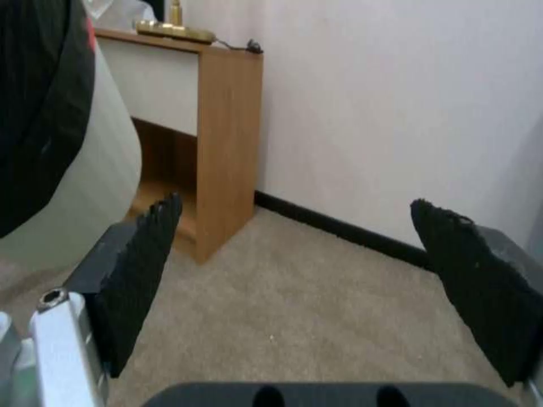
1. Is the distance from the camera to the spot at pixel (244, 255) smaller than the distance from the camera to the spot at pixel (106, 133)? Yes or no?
No.
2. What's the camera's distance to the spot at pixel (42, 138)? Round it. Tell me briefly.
The camera is 21 cm from the spot at pixel (42, 138).
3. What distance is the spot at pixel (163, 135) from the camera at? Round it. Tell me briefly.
Close to 106 cm.
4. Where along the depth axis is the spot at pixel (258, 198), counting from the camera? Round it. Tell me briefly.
110 cm.
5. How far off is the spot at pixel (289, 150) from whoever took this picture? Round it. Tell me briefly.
Depth: 101 cm.
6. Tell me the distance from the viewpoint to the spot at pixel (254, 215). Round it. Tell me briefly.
About 105 cm.
